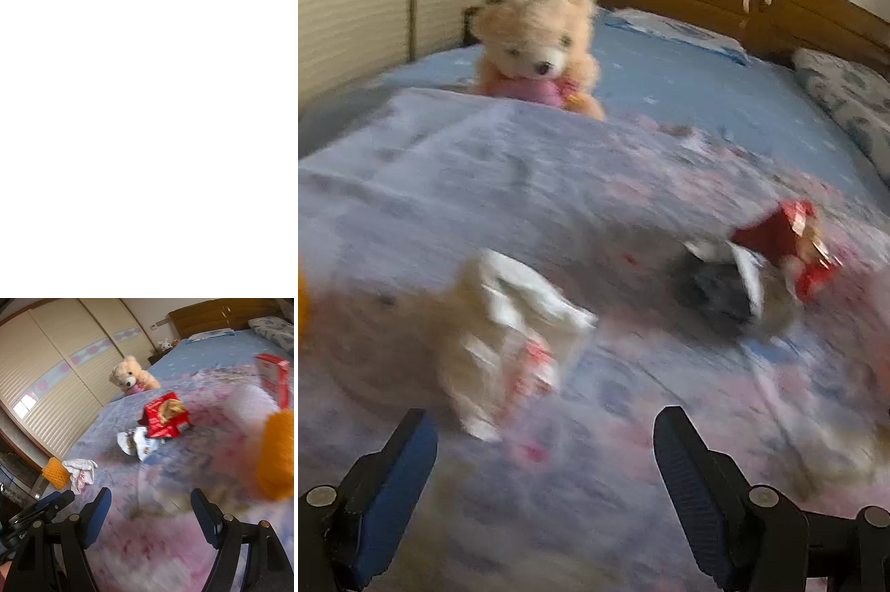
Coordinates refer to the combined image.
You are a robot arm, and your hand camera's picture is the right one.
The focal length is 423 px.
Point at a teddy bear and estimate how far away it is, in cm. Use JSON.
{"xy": [541, 49], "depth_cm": 40.5}
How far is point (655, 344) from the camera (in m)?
0.21
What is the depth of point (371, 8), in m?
1.25
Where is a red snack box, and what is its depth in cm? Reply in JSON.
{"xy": [787, 240], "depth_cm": 21.7}
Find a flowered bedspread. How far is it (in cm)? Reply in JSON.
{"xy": [562, 542], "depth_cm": 13.8}
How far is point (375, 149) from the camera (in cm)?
32.9
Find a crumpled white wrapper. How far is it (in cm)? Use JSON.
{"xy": [508, 329], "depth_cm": 15.4}
